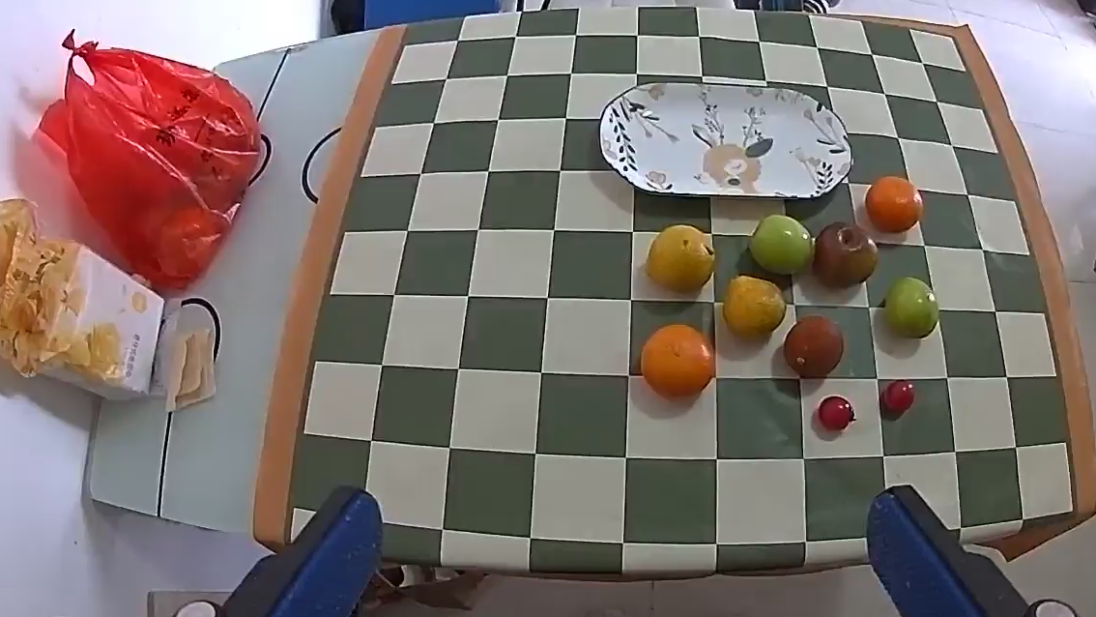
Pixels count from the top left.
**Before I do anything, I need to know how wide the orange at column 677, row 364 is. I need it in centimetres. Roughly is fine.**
6 cm

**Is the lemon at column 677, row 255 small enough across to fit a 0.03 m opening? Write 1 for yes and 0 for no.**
0

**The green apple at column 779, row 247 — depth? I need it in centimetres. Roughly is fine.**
53 cm

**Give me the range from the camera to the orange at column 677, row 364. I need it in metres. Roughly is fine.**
0.49 m

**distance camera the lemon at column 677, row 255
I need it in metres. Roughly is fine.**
0.52 m

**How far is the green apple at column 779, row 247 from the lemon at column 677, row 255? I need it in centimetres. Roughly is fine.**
10 cm

